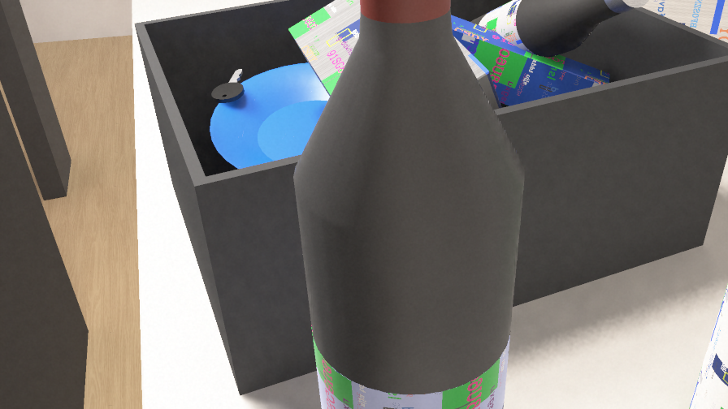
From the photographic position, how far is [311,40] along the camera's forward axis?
0.549 meters

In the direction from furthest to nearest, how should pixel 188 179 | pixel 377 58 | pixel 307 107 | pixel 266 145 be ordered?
pixel 307 107, pixel 266 145, pixel 188 179, pixel 377 58

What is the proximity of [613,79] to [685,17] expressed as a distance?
0.229 metres

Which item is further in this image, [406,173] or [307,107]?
[307,107]

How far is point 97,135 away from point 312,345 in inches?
97.37

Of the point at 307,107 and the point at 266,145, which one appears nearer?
the point at 266,145

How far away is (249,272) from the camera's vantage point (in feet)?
1.409

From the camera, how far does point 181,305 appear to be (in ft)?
1.839

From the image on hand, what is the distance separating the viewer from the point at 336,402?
301 mm

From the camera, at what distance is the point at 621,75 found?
624 mm

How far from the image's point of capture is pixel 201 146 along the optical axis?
0.696 meters

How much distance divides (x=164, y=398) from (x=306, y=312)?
0.388 ft

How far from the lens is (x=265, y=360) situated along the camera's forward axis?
472 millimetres

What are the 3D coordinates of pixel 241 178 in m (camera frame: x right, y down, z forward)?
(-0.069, -0.015, 0.394)

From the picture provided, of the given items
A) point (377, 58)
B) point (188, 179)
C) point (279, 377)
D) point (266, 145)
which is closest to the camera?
point (377, 58)

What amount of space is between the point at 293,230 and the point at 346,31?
0.618ft

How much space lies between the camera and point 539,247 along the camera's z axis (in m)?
0.517

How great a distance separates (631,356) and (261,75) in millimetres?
383

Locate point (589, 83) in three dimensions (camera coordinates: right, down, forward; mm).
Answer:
(192, -104, 598)

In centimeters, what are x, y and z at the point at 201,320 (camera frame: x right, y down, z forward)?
(-12.6, 9.0, 54.5)

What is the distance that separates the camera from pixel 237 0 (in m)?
1.219

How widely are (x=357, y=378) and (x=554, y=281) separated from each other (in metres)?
0.304
